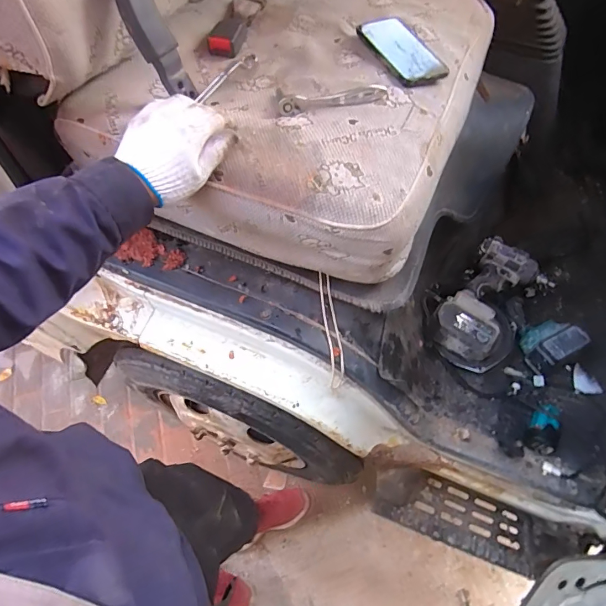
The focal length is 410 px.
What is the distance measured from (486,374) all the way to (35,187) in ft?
2.662

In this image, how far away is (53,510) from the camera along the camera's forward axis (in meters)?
0.233

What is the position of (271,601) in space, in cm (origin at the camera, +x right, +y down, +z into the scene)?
(-8.8, 84.4, 117.2)

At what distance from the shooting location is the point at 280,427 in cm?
85.2

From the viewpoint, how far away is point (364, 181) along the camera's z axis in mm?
480

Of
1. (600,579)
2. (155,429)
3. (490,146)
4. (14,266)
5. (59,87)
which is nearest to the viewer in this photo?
(14,266)

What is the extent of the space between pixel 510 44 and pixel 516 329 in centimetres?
54.5

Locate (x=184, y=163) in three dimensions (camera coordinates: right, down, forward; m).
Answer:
(-0.132, -0.155, 0.456)

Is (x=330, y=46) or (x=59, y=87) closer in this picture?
(x=59, y=87)

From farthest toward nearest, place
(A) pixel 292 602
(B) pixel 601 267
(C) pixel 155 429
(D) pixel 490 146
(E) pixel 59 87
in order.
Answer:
(C) pixel 155 429 → (A) pixel 292 602 → (B) pixel 601 267 → (D) pixel 490 146 → (E) pixel 59 87

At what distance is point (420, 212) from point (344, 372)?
271 millimetres

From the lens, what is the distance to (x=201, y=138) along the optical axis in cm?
47.1

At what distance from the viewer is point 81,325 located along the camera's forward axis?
0.756m

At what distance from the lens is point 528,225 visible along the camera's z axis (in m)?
1.010

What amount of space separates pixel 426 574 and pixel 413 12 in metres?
1.390

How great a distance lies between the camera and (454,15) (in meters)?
0.668

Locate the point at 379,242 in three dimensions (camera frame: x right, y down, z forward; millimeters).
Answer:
(92, -73, 489)

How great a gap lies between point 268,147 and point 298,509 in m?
1.135

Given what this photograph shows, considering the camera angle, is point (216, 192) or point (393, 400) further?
point (393, 400)

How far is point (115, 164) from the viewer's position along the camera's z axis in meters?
0.439

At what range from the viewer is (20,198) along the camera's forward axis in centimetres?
39.2

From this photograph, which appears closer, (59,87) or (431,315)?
(59,87)

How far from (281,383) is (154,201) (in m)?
0.355
